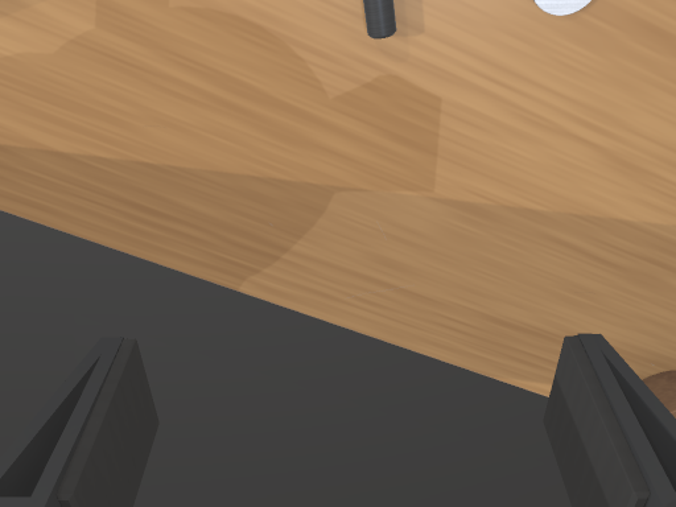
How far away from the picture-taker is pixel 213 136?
0.230 meters

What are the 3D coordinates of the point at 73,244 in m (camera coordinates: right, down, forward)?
(-0.535, -0.017, 1.241)

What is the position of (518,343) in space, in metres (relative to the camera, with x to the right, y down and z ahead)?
(0.083, 0.042, 0.283)

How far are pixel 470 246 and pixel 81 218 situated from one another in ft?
0.527

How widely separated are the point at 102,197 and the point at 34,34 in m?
0.064

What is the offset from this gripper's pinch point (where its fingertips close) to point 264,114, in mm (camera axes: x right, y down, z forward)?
(-28, -69, 135)

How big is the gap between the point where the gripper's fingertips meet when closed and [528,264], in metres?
0.186

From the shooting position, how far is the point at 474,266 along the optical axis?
0.850 feet

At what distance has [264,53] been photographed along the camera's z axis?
0.212 meters

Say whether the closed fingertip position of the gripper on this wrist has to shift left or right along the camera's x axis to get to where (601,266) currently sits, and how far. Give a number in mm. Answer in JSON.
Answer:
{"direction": "right", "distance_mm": 109}

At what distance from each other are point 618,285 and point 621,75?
0.305 ft

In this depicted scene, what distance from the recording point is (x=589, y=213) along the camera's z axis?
0.243 m

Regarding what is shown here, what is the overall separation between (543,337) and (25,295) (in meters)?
1.289

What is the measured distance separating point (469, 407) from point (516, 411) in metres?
0.115

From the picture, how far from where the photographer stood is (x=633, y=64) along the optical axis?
210 mm

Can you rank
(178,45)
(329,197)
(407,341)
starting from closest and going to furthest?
1. (178,45)
2. (329,197)
3. (407,341)

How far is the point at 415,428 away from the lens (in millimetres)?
1519

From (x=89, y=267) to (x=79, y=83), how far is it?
113.6 centimetres

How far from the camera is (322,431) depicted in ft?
5.035

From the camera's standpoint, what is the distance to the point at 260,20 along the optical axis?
206 millimetres

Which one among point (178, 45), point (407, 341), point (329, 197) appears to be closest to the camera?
point (178, 45)

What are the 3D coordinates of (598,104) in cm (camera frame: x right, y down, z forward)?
(9.3, -5.3, 21.9)

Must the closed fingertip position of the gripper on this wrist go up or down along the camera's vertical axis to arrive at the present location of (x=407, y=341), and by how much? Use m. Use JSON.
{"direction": "down", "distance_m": 0.022}

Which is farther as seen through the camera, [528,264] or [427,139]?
[528,264]

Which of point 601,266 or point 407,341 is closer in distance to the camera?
point 601,266

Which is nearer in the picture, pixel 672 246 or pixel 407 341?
pixel 672 246

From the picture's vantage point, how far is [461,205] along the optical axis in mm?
243
